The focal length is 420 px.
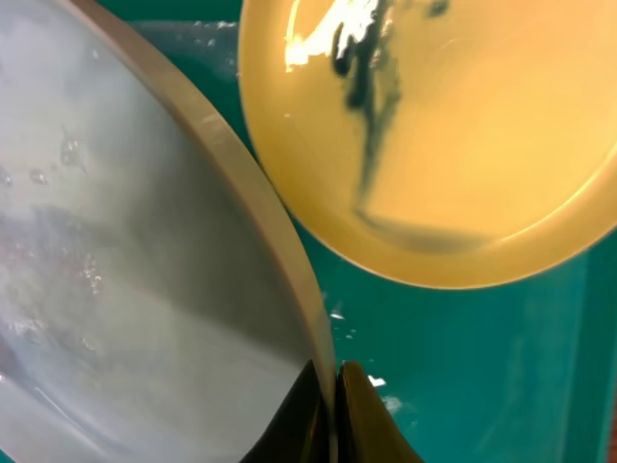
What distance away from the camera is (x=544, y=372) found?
215 millimetres

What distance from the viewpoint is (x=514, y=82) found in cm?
17.5

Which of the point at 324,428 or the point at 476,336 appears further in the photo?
the point at 476,336

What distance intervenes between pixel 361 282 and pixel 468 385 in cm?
8.3

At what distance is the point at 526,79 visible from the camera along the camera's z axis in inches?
6.85

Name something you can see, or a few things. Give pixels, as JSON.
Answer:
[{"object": "plate", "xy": [91, 257]}]

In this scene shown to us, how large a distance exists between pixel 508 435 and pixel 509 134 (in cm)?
16.3

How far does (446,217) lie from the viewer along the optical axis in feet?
0.638

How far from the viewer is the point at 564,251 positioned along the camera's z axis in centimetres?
18.1

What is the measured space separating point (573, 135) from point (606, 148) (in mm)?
16

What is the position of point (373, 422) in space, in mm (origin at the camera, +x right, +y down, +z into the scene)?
(10, 30, 64)

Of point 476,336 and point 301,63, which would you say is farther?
point 476,336

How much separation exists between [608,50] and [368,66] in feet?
0.336

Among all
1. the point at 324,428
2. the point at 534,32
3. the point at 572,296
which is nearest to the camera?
the point at 324,428

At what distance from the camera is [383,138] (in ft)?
0.601

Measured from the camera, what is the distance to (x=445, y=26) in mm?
168

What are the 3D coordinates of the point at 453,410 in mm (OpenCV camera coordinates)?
(78, 97, 220)

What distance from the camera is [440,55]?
0.172m
